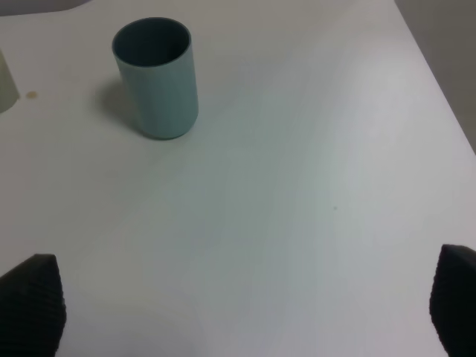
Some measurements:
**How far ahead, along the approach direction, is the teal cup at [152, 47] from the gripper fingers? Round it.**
35 cm

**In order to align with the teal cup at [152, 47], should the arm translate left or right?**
left

